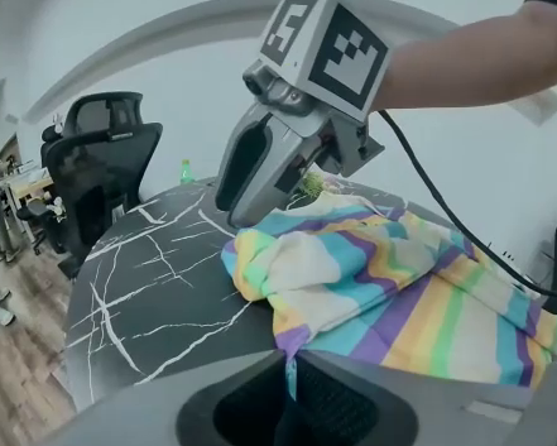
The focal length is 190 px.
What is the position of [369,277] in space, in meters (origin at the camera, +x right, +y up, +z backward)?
(0.092, -0.053, -0.175)

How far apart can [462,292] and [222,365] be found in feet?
0.922

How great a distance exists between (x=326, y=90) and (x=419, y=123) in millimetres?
959

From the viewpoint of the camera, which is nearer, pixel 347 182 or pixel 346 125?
pixel 346 125

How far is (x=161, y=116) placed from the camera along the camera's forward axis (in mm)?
1049

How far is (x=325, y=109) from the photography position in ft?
0.388

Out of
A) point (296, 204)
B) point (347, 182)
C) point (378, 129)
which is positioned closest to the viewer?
point (296, 204)

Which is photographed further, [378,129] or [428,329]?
[378,129]

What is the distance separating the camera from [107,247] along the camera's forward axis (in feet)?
0.711

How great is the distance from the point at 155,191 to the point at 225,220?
1.291 metres

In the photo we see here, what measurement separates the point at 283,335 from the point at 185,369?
0.250ft

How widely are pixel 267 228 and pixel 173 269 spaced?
134mm

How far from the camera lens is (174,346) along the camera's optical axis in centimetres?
11.4

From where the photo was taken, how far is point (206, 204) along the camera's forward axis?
0.363 m

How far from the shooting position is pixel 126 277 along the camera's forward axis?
0.565 feet

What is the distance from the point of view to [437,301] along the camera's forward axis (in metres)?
0.163

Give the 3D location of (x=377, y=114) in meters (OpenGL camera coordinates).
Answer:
(0.437, 0.511, -0.778)

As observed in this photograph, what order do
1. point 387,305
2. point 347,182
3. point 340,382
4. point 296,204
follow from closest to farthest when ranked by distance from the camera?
point 340,382, point 387,305, point 296,204, point 347,182

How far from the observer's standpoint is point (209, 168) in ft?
3.640

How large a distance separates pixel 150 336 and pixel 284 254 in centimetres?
13.2

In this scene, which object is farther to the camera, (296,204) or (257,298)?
(296,204)

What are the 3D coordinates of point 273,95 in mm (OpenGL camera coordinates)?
(-4, 97, -136)

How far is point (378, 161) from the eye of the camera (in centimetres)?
85.5
